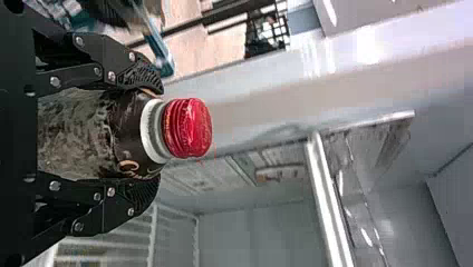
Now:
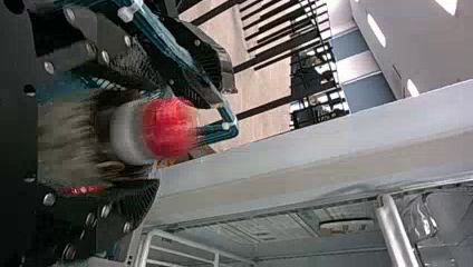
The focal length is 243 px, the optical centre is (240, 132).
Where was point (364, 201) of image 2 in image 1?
[296, 143]
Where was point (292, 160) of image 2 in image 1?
[227, 94]
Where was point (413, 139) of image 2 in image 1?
[340, 73]
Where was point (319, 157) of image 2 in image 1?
[253, 90]
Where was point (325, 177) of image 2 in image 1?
[259, 114]
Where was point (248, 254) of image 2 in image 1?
[188, 207]
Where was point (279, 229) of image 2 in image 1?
[217, 177]
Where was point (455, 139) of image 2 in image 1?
[375, 75]
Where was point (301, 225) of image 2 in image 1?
[238, 172]
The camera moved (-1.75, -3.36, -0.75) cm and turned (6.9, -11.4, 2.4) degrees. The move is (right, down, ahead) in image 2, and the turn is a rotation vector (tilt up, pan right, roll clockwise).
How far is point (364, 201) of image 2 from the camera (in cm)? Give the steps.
In image 1: (296, 143)
Lens distortion: small
With the camera's turn undone = (296, 143) rotated by (-6.9, 11.4, -2.4) degrees = (352, 171)
Disparity in y = 171 − 201 = -30 px
Pixels from centre = 171 − 132 = 39 px
Depth = (focal length × move down − pixels from centre × move ahead) / disparity = (243 × (-3.36) − 39 × (-0.75)) / (-30) = (-816.48 − (-29.25)) / (-30) = -787.23 / (-30) = 26.2 cm
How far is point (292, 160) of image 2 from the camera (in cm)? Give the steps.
In image 1: (227, 94)
Lens distortion: small
With the camera's turn undone = (227, 94) rotated by (-6.9, 11.4, -2.4) degrees = (275, 123)
Disparity in y = 123 − 160 = -37 px
Pixels from centre = 123 − 132 = -9 px
Depth = (focal length × move down − pixels from centre × move ahead) / disparity = (243 × (-3.36) − (-9) × (-0.75)) / (-37) = (-816.48 − 6.75) / (-37) = -823.23 / (-37) = 22.2 cm
